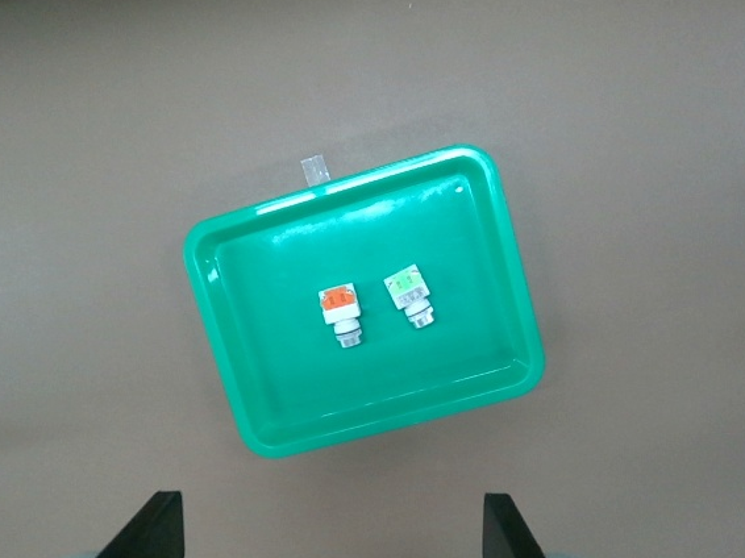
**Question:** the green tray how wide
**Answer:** 32.7 centimeters

